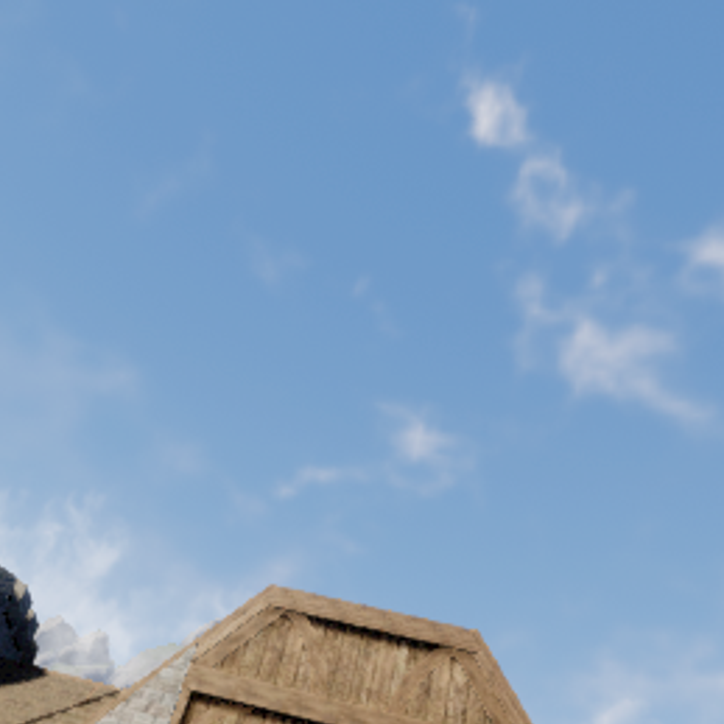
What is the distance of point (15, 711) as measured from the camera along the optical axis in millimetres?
35296

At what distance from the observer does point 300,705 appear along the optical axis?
1124 centimetres

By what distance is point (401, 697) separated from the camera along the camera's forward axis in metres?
11.6

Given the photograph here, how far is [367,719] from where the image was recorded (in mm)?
11208

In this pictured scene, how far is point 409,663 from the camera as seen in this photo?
1206cm

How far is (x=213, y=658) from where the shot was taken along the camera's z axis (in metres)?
11.7

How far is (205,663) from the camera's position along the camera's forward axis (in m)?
11.6

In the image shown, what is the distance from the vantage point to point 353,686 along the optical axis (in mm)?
11673

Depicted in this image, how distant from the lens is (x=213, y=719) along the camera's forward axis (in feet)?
36.1
